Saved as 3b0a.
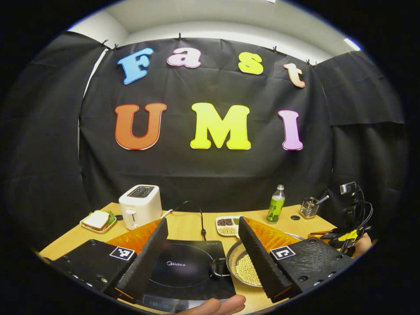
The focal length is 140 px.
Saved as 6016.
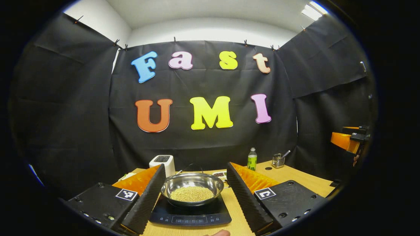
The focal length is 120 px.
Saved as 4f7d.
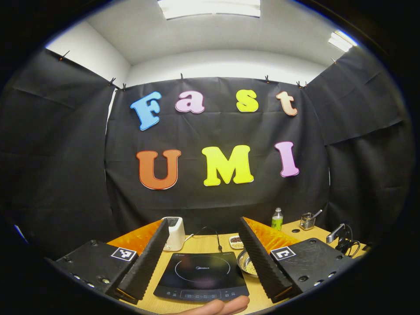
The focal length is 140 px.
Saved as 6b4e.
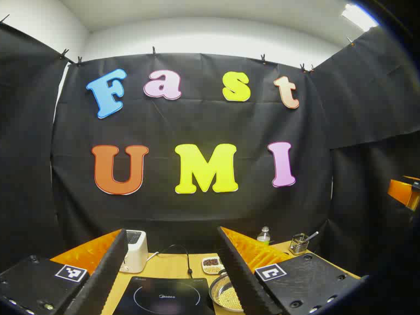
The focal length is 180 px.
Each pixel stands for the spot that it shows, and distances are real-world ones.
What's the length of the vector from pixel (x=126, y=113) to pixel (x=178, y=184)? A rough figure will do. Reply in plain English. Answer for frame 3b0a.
528 mm

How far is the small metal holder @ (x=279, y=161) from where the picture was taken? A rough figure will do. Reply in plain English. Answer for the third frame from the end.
Estimated at 691 mm.

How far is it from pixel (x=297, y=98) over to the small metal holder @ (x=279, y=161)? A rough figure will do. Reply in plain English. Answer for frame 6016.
I get 677 mm.

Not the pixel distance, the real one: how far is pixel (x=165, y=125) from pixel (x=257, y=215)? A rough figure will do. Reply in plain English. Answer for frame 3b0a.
That's roughly 685 mm.

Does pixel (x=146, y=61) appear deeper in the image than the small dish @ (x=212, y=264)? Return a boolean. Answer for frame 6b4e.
True

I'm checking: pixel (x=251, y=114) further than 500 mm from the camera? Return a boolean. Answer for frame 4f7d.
True

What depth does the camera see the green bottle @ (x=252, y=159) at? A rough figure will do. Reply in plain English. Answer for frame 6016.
Its depth is about 668 mm.

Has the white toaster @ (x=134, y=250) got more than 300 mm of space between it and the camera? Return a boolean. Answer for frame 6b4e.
True

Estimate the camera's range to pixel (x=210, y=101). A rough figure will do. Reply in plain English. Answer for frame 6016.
About 995 mm.

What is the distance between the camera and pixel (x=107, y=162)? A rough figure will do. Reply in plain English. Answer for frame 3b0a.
638 mm.

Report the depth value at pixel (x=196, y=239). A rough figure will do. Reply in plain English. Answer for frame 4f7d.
It's 637 mm away.

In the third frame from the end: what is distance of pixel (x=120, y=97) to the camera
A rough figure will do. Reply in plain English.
Approximately 852 mm.

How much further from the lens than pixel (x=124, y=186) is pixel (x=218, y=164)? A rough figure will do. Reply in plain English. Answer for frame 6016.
Pixel (x=218, y=164) is farther by 885 mm.

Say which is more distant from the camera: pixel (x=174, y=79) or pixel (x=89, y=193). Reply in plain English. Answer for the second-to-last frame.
It's pixel (x=174, y=79).

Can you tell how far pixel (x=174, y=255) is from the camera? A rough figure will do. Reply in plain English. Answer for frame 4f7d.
About 440 mm from the camera.

